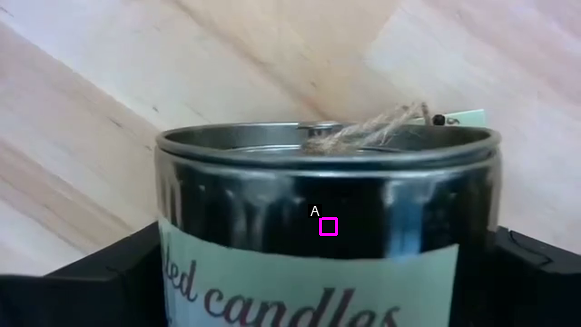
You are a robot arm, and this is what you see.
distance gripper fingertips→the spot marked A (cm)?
6.1 cm.
